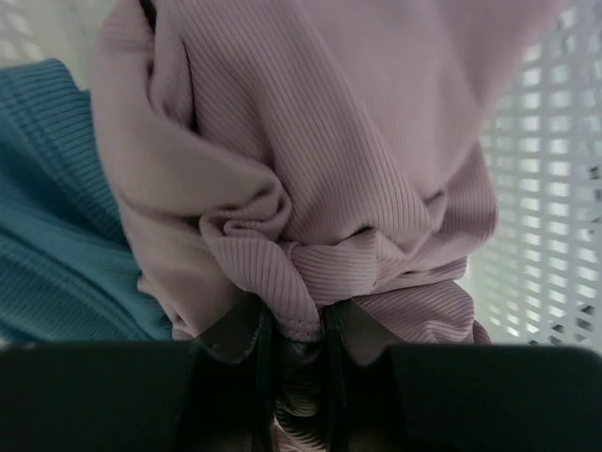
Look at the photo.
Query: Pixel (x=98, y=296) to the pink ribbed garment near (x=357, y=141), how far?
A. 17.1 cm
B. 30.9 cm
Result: A
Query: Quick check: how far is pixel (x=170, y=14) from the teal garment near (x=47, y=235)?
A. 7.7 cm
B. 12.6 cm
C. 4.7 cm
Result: B
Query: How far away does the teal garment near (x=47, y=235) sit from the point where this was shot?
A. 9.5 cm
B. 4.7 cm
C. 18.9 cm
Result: C
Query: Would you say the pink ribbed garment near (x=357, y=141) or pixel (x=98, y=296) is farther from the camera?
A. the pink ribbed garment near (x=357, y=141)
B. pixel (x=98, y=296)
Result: B
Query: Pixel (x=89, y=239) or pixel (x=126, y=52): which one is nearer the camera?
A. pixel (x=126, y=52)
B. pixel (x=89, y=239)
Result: A
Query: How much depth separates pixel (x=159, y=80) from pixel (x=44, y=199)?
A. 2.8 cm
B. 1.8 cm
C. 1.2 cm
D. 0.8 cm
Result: A
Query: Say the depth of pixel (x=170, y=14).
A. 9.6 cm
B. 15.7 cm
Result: B
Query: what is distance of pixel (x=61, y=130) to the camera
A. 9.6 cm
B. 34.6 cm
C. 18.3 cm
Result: C
